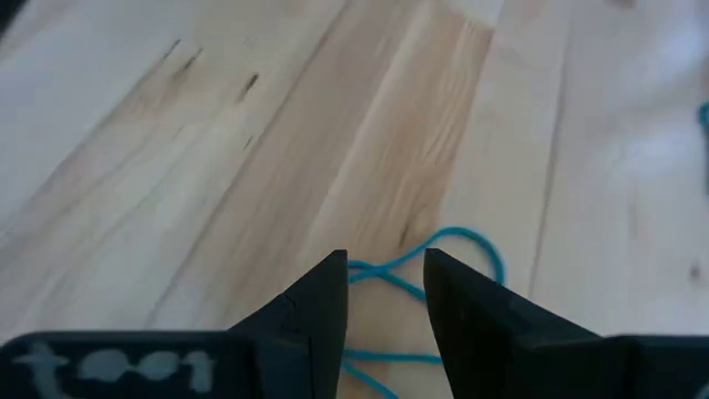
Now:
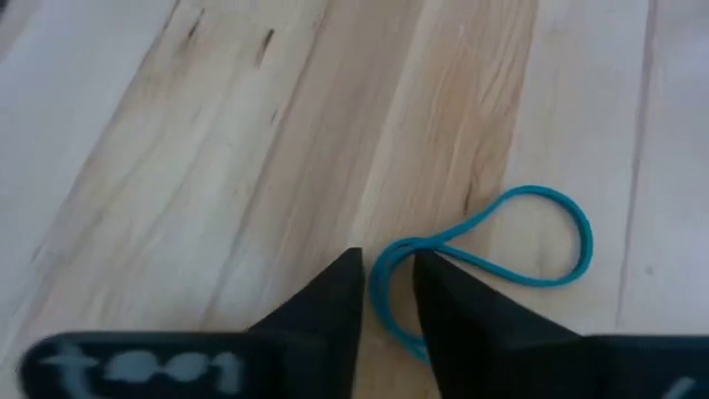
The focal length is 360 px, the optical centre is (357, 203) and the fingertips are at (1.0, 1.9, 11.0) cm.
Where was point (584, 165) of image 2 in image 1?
[500, 217]
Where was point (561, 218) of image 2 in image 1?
[481, 256]
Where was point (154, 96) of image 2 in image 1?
[142, 114]
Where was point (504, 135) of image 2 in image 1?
[440, 187]
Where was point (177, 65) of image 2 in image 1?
[168, 92]
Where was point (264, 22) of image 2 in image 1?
[251, 67]
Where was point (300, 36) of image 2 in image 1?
[279, 84]
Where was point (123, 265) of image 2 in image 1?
[81, 256]
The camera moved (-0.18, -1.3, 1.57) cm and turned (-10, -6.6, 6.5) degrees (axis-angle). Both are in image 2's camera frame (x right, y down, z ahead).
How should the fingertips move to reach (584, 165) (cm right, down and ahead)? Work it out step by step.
Match in image 1: (500, 217)
Lens distortion: small
Corrected for the turn = (500, 217) rotated by (10, 6.6, -6.5) degrees = (550, 133)
Disparity in x = 550 − 584 = -34 px
Pixels from centre = 550 − 357 = 193 px
Depth = (focal length × move right − pixels from centre × move ahead) ÷ disparity = (360 × (-0.18) − 193 × 1.57) ÷ (-34) = (-64.8 − 303.01) ÷ (-34) = -367.81 ÷ (-34) = 10.8 cm
Right of the camera = (x − centre x) × depth ÷ focal length = (584 − 357) × 10.8 ÷ 360 = 6.8 cm
Down from the camera = (y − centre y) × depth ÷ focal length = (165 − 203) × 10.8 ÷ 360 = -1.1 cm
Offset = (right, down, depth) − fingertips = (6.8, -1.1, 10.8) − (1.0, 1.9, 11.0) = (5.8, -3.0, -0.2) cm
Is that point where the fingertips would close? no
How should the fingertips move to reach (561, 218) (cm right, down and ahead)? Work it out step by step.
Match in image 1: (481, 256)
Lens distortion: small
Corrected for the turn = (481, 256) rotated by (10, 6.6, -6.5) degrees = (530, 177)
Disparity in y = 177 − 218 = -41 px
Pixels from centre = 177 − 203 = -26 px
Depth = (focal length × move down − pixels from centre × move ahead) ÷ disparity = (360 × (-1.3) − (-26) × 1.57) ÷ (-41) = (-468 − (-40.82)) ÷ (-41) = -427.18 ÷ (-41) = 10.4 cm
Right of the camera = (x − centre x) × depth ÷ focal length = (561 − 357) × 10.4 ÷ 360 = 5.9 cm
Down from the camera = (y − centre y) × depth ÷ focal length = (218 − 203) × 10.4 ÷ 360 = 0.4 cm
Offset = (right, down, depth) − fingertips = (5.9, 0.4, 10.4) − (1.0, 1.9, 11.0) = (4.9, -1.5, -0.6) cm
Is that point where the fingertips would close? maybe
